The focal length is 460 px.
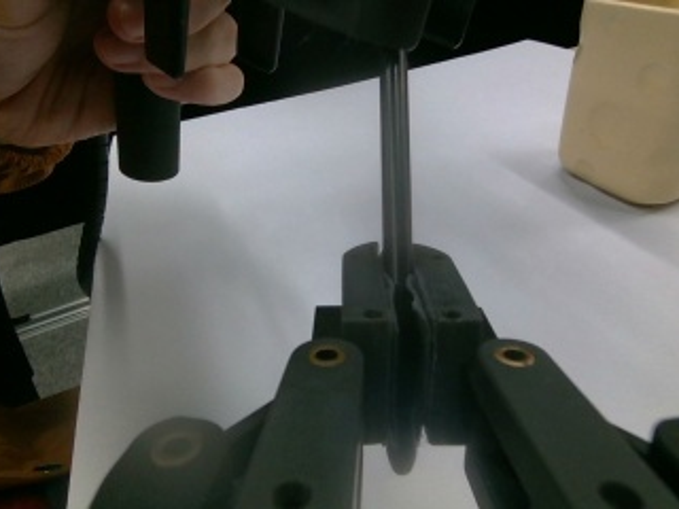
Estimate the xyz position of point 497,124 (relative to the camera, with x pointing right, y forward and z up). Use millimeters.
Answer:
(134, 385, 110)

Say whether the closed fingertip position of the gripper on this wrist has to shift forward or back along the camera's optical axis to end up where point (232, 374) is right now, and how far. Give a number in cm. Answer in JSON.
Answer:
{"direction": "forward", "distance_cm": 10.4}

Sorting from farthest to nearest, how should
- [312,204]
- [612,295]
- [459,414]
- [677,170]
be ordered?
[312,204]
[677,170]
[612,295]
[459,414]

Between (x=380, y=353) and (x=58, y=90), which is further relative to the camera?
(x=58, y=90)

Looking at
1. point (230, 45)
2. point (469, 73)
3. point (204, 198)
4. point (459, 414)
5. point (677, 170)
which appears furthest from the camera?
point (469, 73)

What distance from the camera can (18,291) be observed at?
1.39 meters

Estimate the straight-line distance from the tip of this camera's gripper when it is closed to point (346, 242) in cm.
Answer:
17.2

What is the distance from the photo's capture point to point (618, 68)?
243 millimetres

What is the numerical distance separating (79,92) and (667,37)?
0.27 m

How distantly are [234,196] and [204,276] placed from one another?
0.09 metres

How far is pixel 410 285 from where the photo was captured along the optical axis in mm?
92

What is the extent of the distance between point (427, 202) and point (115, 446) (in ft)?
0.72

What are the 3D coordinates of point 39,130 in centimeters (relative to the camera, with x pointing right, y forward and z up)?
(-12.4, 19.3, 5.1)

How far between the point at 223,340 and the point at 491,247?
0.15 metres

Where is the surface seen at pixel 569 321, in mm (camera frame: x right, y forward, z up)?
(108, 213, -31)

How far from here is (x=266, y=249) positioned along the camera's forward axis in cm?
28.9

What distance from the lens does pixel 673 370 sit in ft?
0.61

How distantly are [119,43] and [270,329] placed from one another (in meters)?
0.14

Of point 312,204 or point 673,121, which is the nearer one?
point 673,121

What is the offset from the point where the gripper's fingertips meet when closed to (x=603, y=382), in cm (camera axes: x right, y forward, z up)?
(9.7, 7.4, -4.7)

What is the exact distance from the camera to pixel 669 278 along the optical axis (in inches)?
8.85

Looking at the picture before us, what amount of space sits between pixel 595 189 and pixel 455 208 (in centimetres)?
9.1

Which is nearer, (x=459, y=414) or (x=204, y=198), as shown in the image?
(x=459, y=414)

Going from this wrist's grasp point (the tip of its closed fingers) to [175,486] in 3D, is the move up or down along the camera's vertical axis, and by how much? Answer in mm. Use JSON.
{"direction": "down", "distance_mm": 19}

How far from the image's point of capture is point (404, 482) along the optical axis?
16.7cm

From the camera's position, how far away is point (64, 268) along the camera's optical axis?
1445mm

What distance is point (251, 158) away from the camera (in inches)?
15.55
